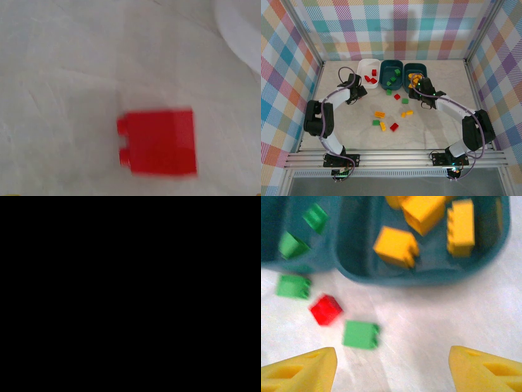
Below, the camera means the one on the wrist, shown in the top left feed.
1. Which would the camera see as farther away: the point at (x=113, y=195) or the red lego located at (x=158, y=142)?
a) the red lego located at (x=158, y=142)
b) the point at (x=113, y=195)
b
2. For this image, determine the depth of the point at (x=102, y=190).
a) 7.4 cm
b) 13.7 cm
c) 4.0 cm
b
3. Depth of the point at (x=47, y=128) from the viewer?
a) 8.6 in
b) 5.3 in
b
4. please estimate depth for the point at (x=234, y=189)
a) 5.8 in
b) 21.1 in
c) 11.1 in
a
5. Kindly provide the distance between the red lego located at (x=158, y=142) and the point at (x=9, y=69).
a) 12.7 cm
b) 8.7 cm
b
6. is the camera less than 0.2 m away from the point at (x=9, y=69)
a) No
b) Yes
b
